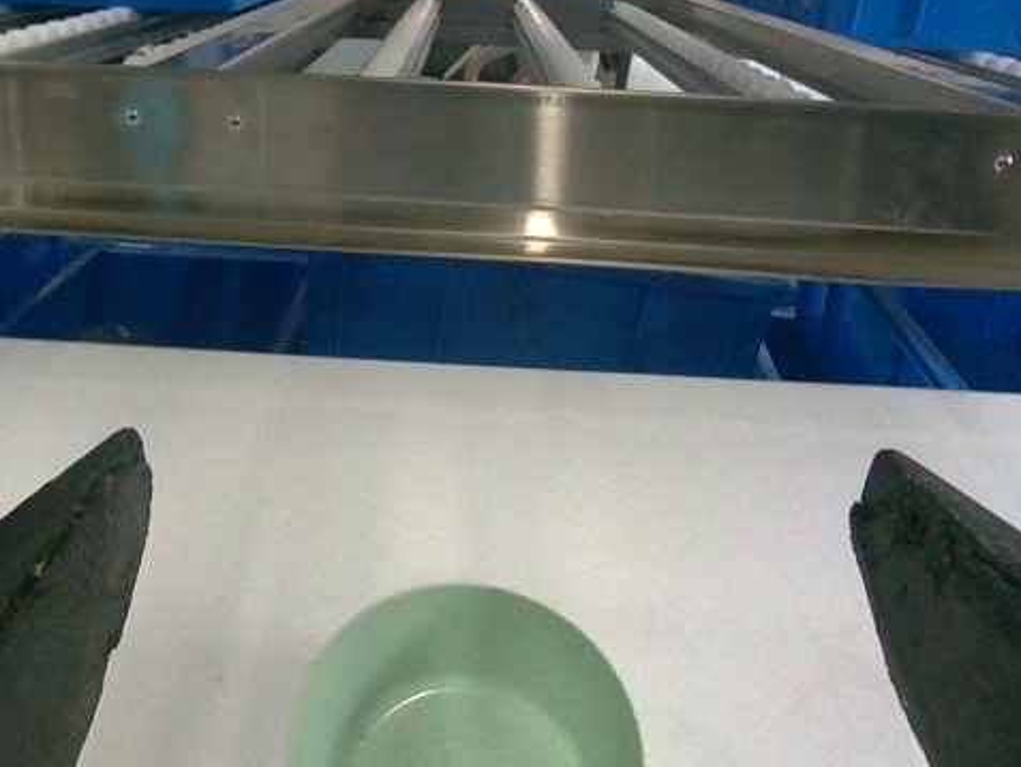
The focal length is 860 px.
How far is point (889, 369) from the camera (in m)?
0.938
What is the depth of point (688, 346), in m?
0.918
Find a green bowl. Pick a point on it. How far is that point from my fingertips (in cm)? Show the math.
Where the fingertips would meet: at (503, 466), depth ≈ 10.1 cm
Green bowl: at (467, 690), depth ≈ 35.8 cm
Ahead = object depth - fingertip depth = 35.8 - 10.1 = 25.7 cm
Right of the fingertips ≈ 0.8 cm
Down from the fingertips ≈ 15.2 cm
Distance = sqrt(ahead^2 + right^2 + down^2) = sqrt(25.7^2 + 0.8^2 + 15.2^2) = 29.9 cm
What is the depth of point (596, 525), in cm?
44.7
